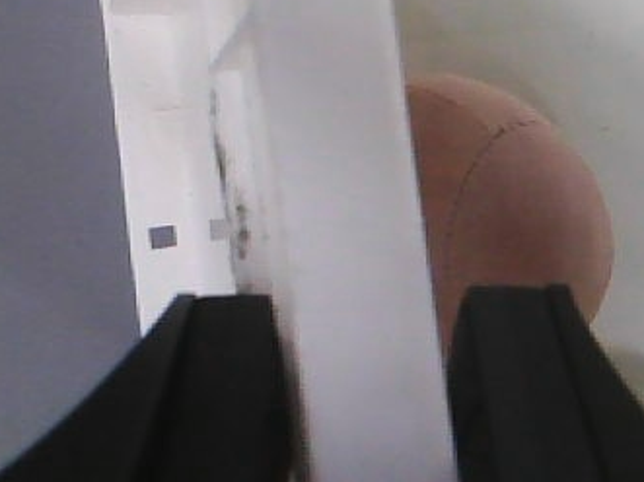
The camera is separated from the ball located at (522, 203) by 22.4cm.
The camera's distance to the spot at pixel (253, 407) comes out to 9.2cm.
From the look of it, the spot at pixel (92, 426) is 8.6cm from the camera.
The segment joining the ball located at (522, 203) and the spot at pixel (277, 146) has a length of 14.3cm.
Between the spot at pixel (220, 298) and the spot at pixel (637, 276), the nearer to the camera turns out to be the spot at pixel (220, 298).
